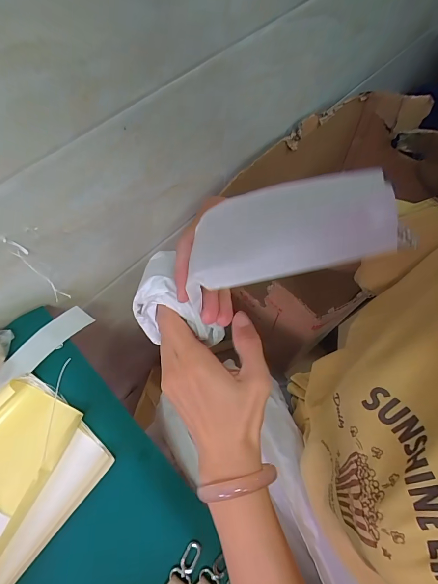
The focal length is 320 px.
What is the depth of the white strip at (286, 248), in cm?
21.0
